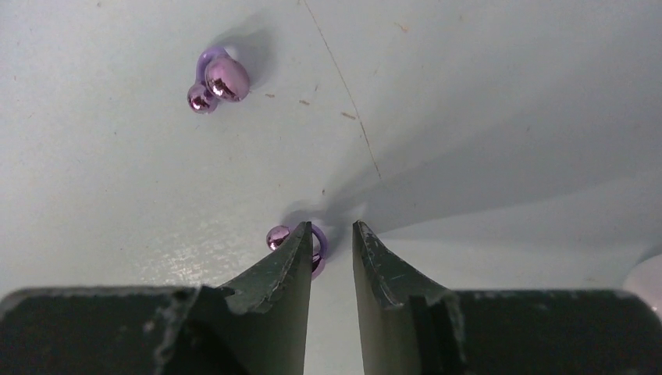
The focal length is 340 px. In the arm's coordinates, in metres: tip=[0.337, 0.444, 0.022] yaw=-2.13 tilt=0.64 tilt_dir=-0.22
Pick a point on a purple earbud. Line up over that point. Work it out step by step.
Purple earbud: at (222, 83)
Spot straight below the gripper: (334, 224)
Gap right in the picture ≈ -0.041 m
Gap up in the picture ≈ 0.062 m
Picture right, in the arm's axes = (cos(yaw), sin(yaw)) = (cos(-2.13), sin(-2.13)) = (-0.531, -0.848)
Picture up, in the arm's axes = (-sin(yaw), cos(yaw)) = (0.848, -0.531)
Move = gap right × picture right + gap up × picture up = -0.041 × (-0.531, -0.848) + 0.062 × (0.848, -0.531) = (0.074, 0.002) m
New position = tip + move = (0.337, 0.444) + (0.074, 0.002) = (0.411, 0.446) m
Distance to move = √(0.074² + 0.002²) = 0.074 m
Lined up already (within 0.02 m)? 0.074 ≥ 0.02, so no
